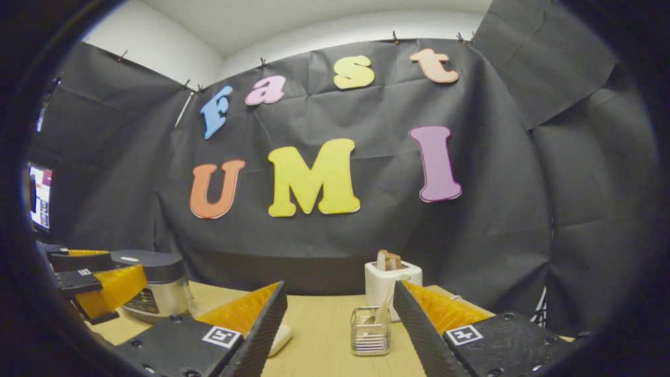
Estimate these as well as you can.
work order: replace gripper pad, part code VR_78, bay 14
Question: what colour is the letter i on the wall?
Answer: purple

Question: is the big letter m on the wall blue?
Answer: no, it's yellow

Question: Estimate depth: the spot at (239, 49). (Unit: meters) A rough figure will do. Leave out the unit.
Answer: 1.93

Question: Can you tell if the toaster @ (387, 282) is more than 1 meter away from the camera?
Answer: nope

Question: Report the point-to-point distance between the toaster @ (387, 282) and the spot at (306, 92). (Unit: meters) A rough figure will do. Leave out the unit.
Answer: 0.95

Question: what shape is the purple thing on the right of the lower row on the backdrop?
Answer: a capital letter i

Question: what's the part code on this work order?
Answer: the part code is VR_78.

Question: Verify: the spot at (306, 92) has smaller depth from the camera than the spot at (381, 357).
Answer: nope

